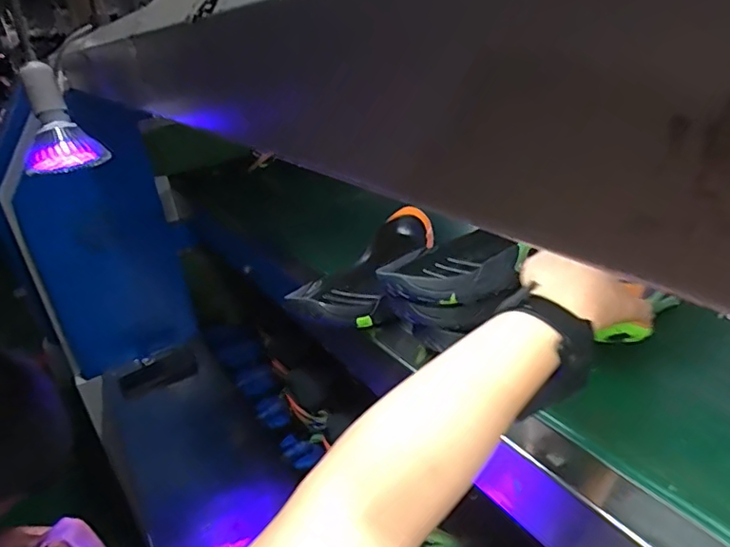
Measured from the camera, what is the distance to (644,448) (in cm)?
38.8

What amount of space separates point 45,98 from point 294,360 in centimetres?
59.5

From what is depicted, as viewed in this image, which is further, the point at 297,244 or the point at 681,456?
the point at 297,244

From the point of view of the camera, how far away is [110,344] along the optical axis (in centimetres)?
138.3

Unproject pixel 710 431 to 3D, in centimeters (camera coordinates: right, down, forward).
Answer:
(25.9, 11.9, 40.1)

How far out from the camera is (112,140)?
1.109 meters

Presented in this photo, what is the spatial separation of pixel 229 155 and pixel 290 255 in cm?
28.8

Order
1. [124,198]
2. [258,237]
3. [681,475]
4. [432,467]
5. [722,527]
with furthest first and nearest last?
1. [258,237]
2. [124,198]
3. [681,475]
4. [722,527]
5. [432,467]

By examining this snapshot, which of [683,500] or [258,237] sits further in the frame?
[258,237]

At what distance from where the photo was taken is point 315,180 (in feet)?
4.287

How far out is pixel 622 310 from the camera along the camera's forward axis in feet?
1.280

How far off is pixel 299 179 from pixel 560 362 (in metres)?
1.048

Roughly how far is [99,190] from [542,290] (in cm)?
108.7

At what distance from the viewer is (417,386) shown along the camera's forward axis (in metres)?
0.321

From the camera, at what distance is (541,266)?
1.332 feet

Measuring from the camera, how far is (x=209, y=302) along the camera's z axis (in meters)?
1.389

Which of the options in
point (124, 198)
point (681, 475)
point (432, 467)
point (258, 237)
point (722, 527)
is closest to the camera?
point (432, 467)

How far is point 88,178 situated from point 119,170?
6.2 centimetres

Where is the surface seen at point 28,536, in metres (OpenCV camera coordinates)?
(-0.461, 0.361, 0.742)

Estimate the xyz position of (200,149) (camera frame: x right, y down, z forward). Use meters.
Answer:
(-0.367, -0.276, 1.199)

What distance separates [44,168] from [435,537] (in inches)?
26.87

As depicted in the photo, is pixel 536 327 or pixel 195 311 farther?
pixel 195 311

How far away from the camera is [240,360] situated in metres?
1.346
